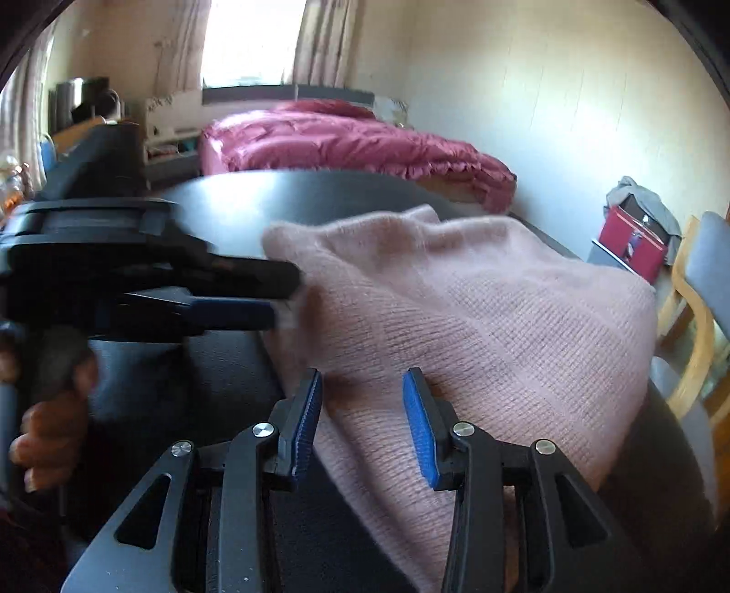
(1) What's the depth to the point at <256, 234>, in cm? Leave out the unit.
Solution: 28.7
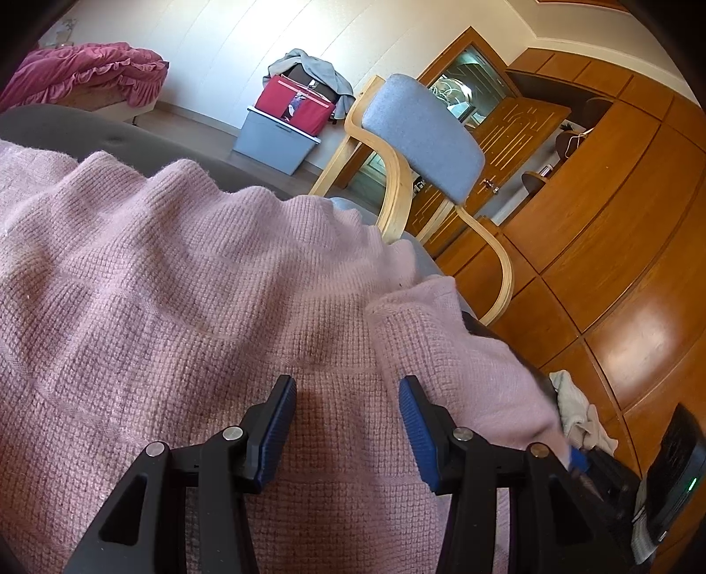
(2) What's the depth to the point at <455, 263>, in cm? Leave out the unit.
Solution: 151.1
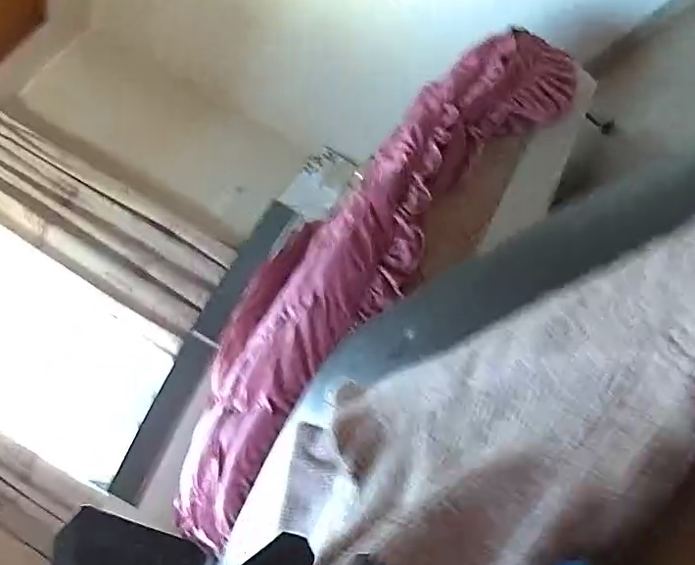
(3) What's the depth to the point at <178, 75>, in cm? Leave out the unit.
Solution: 367.4
